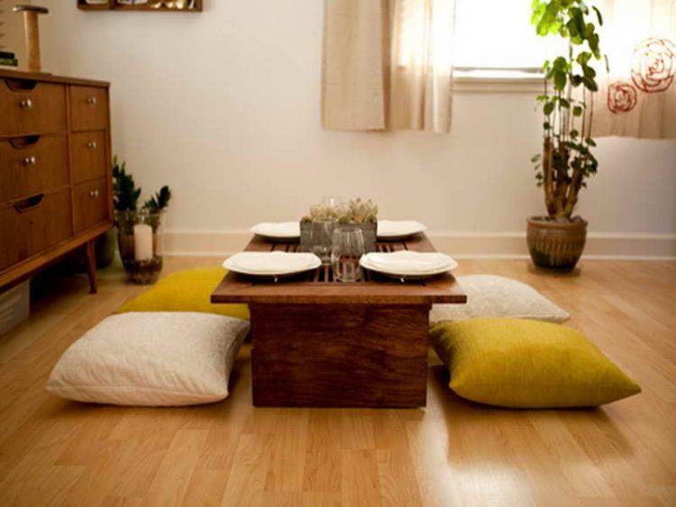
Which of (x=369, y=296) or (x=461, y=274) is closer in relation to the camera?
(x=369, y=296)

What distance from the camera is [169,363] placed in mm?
2158

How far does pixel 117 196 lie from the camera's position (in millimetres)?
3885

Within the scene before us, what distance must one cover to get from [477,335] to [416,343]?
236 mm

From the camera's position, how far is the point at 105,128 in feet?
12.0

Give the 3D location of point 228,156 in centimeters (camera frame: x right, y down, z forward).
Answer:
(-56, -50, 414)

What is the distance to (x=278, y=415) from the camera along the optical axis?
84.5 inches

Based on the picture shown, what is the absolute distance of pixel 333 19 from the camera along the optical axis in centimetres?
391

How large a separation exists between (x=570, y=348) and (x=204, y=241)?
2.43 metres

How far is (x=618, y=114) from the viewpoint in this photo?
3971 millimetres

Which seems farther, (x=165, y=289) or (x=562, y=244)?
(x=562, y=244)

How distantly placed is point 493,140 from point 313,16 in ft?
3.61

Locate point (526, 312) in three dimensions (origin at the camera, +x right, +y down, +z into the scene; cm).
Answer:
(66, 20, 284)

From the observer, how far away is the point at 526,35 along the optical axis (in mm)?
4090

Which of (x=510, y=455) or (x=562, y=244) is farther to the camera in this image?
(x=562, y=244)

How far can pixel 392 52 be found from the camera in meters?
3.95

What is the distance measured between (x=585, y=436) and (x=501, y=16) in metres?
2.63

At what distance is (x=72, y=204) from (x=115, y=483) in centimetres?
169

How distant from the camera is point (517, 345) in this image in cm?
221

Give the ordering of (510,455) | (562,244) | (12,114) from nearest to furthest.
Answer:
(510,455), (12,114), (562,244)

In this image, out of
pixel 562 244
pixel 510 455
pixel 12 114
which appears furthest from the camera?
pixel 562 244

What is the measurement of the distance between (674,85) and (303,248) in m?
2.35

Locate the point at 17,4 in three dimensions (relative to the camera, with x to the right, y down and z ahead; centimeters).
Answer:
(-144, -112, 364)
